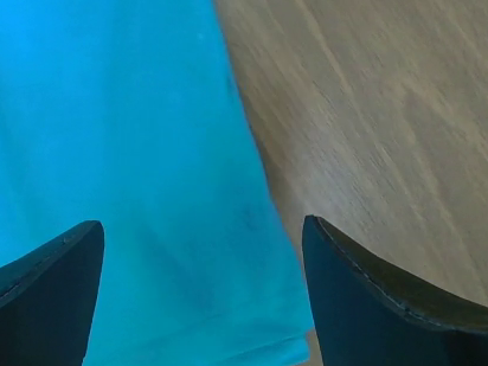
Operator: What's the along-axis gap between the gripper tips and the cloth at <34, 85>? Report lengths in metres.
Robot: 0.061 metres or so.
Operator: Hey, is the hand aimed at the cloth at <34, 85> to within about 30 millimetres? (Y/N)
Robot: N.
